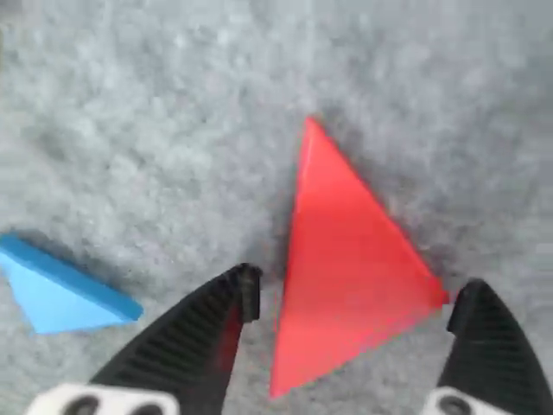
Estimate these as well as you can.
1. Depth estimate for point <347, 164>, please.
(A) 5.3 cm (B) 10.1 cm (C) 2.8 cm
(B) 10.1 cm
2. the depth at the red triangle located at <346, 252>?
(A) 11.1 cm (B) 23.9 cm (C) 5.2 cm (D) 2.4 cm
(A) 11.1 cm
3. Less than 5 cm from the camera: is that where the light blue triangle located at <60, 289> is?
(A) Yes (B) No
(B) No
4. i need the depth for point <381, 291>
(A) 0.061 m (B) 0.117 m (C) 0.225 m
(B) 0.117 m
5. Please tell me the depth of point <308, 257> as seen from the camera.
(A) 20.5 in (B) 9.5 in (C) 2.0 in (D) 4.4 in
(D) 4.4 in
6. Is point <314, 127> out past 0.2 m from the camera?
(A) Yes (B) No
(B) No
